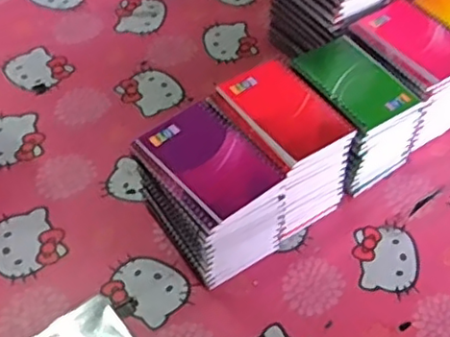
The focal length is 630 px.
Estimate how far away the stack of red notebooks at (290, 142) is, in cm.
69.7
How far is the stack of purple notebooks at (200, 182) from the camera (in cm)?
64.5
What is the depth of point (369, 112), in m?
0.684
